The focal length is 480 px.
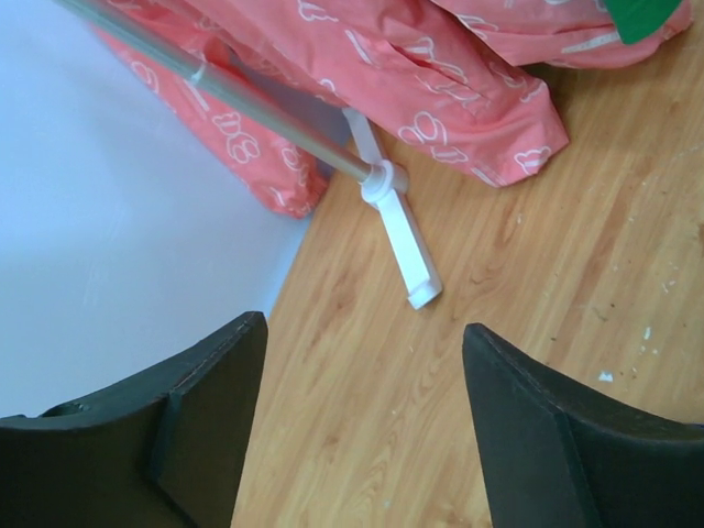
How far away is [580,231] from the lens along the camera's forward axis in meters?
0.38

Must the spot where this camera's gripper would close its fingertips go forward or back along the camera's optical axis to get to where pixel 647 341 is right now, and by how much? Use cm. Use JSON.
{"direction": "forward", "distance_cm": 16.6}

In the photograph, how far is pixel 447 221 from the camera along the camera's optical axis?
1.634 feet

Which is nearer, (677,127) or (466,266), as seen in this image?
(677,127)

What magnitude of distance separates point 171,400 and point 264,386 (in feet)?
2.00

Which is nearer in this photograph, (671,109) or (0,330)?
(671,109)

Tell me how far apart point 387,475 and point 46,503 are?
1.432ft

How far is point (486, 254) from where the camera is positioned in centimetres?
44.4

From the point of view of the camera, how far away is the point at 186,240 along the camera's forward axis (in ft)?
2.15

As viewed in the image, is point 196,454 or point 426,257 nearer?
point 196,454

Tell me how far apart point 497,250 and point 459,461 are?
18.9 cm

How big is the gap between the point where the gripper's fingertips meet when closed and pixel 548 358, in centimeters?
26.8

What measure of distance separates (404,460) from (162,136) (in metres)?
0.48

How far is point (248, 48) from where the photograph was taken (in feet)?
1.63

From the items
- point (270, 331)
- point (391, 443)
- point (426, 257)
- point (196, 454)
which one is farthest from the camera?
point (270, 331)

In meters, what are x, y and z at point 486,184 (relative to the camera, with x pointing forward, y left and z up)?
(0.473, -0.135, 0.080)

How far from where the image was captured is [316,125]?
632 mm

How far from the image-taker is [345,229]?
63.7 centimetres

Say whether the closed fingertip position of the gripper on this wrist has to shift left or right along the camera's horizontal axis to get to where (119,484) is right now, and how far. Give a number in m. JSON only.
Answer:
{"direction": "left", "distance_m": 0.035}

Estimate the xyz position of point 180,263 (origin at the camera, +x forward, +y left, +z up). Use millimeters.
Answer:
(658, 235, 1)

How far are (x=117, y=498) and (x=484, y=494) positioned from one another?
0.37m

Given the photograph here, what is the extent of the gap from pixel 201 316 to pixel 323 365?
0.723ft

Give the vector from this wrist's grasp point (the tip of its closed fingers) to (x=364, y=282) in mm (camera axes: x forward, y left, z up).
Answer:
(422, -12, -2)

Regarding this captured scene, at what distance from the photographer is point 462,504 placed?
0.38 metres

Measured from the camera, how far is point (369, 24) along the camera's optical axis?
31.6cm

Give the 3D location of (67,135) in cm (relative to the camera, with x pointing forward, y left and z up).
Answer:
(56.0, 33.1, 14.9)

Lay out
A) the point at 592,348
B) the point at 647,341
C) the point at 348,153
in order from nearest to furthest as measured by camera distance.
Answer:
the point at 647,341
the point at 592,348
the point at 348,153
